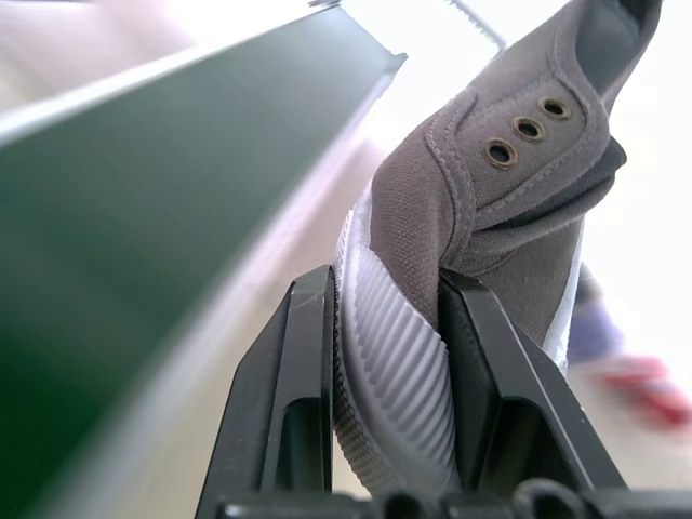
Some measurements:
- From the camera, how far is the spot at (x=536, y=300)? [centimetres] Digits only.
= 10.5
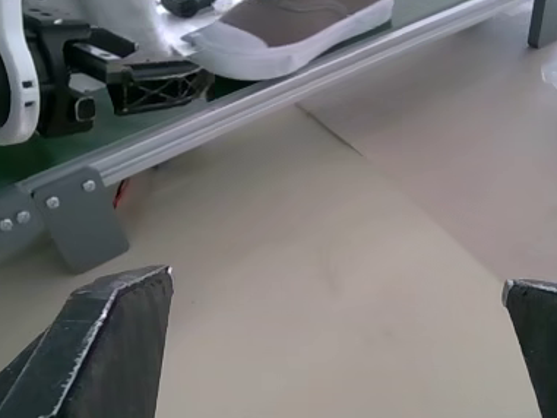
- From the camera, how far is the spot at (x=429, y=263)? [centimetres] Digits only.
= 32.8
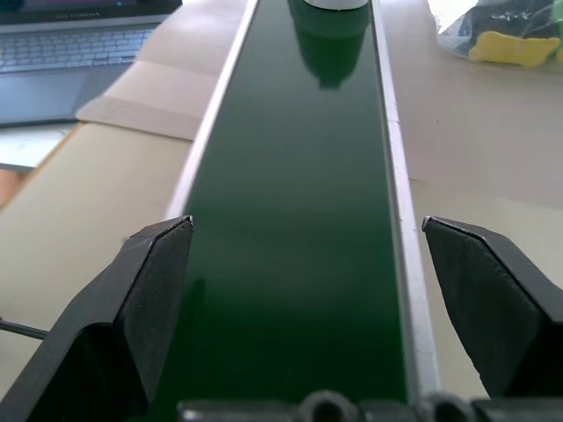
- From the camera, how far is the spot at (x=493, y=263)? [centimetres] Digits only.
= 7.2
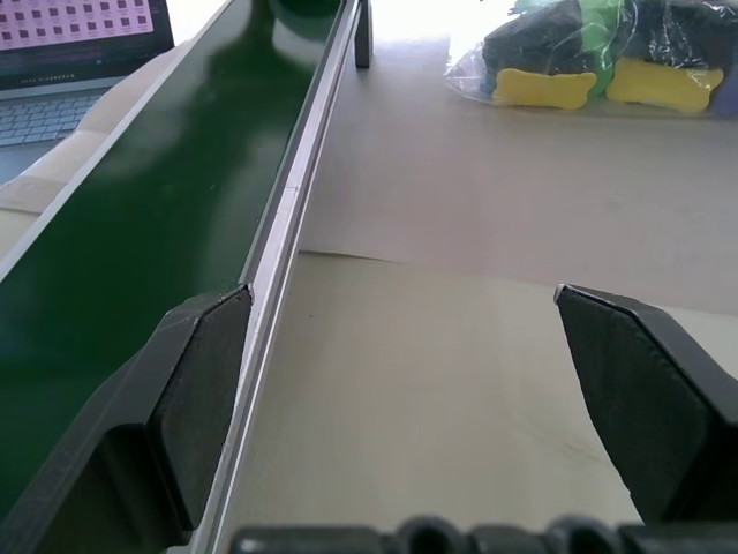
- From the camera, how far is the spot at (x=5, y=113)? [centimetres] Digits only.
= 51.6
